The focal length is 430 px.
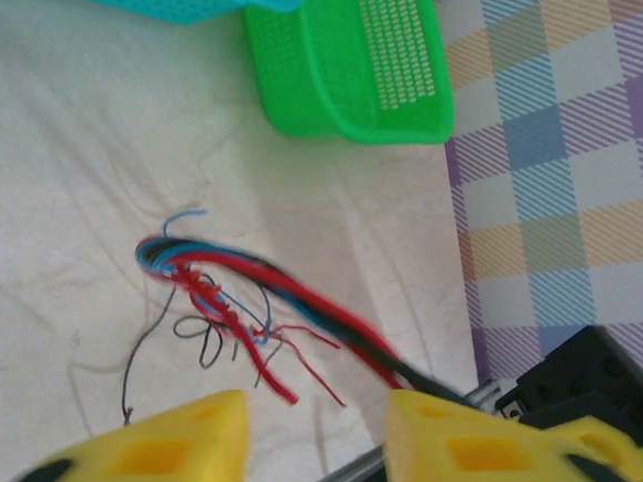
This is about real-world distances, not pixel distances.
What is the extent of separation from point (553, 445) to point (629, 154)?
2.350ft

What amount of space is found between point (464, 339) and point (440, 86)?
1.252 feet

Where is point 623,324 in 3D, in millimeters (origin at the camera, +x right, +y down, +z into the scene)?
(444, 122, 636)

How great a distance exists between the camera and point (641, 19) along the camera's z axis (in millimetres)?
625

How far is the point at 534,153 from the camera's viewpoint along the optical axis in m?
0.716

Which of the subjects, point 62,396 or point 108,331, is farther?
point 108,331

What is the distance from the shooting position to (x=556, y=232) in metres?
0.694

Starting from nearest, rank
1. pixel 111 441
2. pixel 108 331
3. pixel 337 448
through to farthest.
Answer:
pixel 111 441, pixel 108 331, pixel 337 448

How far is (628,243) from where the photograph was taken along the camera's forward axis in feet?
2.075

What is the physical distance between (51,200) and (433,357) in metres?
0.499

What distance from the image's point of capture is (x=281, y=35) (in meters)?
0.370

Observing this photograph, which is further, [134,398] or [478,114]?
[478,114]

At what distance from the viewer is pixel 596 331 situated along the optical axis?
0.528ft

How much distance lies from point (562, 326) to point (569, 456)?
0.721 meters

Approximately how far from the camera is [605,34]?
0.652m

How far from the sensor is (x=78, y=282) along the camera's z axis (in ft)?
0.906

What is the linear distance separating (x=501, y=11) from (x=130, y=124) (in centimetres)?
69.4

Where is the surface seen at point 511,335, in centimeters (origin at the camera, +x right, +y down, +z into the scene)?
(32.4, 16.1, 73.8)

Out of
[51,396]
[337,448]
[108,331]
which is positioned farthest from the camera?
[337,448]

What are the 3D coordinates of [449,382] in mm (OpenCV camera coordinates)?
(185, 204, 622)

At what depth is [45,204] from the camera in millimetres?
269

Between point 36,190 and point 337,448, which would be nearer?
point 36,190

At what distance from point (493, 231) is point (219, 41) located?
0.560 m
